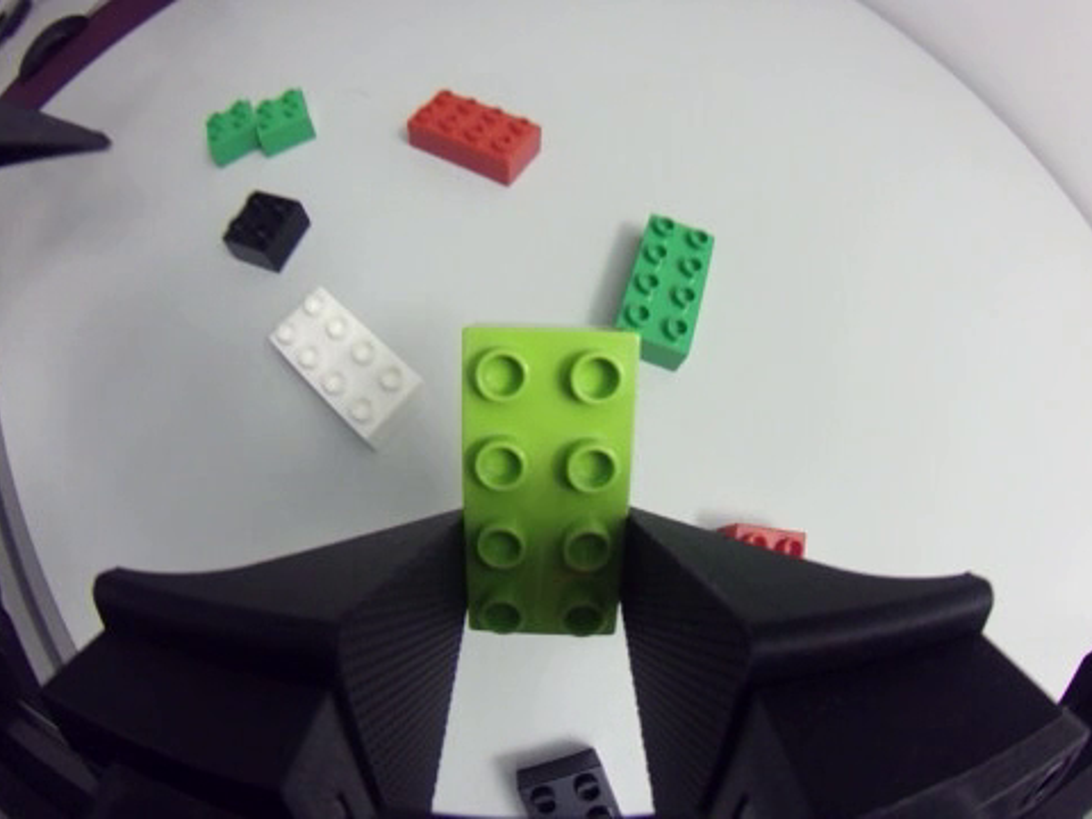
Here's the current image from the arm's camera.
Should the photographer's focus distance for the long black brick at column 576, row 781 be set nearer or farther compared with that for the lime brick at column 551, row 465?
Farther
Would a line sliding down from the top of the photo reach the long green brick at column 667, row 290 before the lime brick at column 551, row 465?
Yes
Assuming they are the same real size, which would fill less of this camera's frame, the long green brick at column 667, row 290 or the lime brick at column 551, row 465?
The long green brick
In the camera view, does sliding the long green brick at column 667, row 290 away from the white brick at column 353, row 362 mean moving it right or left?
Right
Turn the picture upside down. Is the white brick at column 353, row 362 now to the left or right of the long green brick at column 667, row 290?
Right
